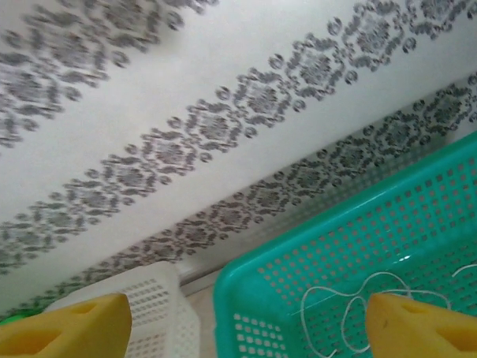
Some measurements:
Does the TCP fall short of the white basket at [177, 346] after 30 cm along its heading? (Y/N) N.
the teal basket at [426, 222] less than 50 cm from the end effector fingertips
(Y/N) Y.
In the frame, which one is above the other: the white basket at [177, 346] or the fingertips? The fingertips.
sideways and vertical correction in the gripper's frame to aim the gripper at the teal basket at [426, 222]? Right 18.9 cm and down 9.7 cm.
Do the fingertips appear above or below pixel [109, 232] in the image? Below.
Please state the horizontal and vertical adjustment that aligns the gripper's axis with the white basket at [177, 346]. Left 7.5 cm and down 22.2 cm.
